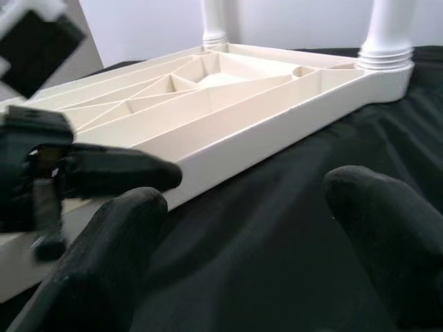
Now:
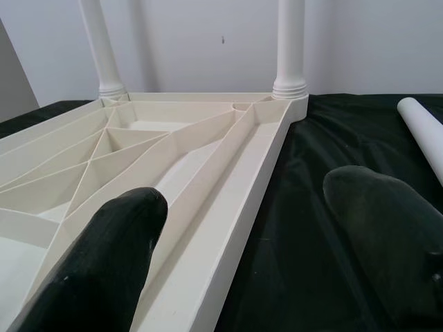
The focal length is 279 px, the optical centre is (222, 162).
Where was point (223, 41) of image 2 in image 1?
out of view
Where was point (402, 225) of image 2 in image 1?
on the gripper
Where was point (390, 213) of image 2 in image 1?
on the gripper
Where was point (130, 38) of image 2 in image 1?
out of view
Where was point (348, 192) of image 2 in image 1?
on the gripper
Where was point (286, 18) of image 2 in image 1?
out of view
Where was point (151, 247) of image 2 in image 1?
on the gripper
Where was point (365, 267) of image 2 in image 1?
on the gripper
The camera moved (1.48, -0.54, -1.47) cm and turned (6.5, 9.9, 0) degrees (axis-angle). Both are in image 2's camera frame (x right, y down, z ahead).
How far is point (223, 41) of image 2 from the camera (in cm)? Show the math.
Match in image 1: out of view, so can't triangulate
Depth by eye ≈ 54.2 cm
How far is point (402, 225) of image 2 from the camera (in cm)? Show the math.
Match in image 1: it moves with the camera, so can't triangulate
Depth by eye ≈ 6.5 cm
